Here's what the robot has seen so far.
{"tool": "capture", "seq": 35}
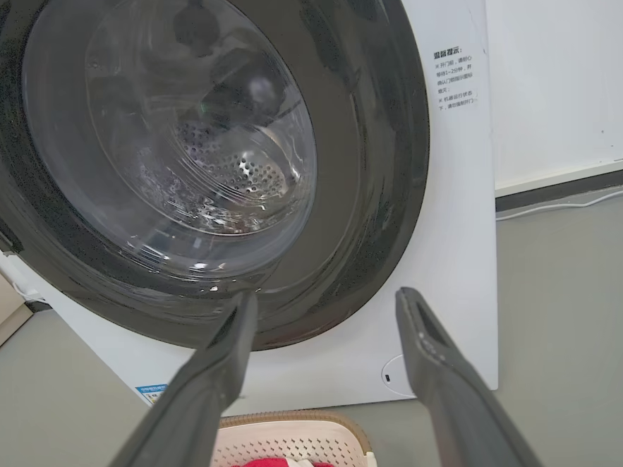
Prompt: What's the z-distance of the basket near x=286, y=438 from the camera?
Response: 38.1 centimetres

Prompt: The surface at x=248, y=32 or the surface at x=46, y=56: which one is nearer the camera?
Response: the surface at x=248, y=32

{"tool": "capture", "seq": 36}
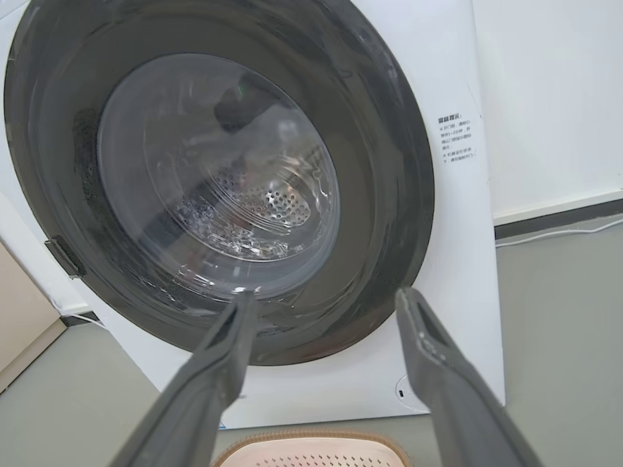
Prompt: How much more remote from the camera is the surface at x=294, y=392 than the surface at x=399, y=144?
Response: 23.6 centimetres

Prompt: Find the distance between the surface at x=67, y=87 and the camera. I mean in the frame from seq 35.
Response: 32.5 centimetres

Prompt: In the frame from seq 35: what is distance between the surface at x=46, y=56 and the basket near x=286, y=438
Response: 44.9 centimetres

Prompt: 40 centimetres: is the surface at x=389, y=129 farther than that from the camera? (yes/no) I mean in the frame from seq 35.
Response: no

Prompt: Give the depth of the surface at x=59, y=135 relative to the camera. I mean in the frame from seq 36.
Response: 37.3 centimetres

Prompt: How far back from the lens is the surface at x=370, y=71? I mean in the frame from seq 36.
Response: 26.1 centimetres

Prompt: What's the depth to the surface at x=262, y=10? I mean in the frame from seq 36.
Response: 26.1 centimetres

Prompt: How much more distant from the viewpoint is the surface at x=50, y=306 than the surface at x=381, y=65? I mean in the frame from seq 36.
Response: 82.1 centimetres

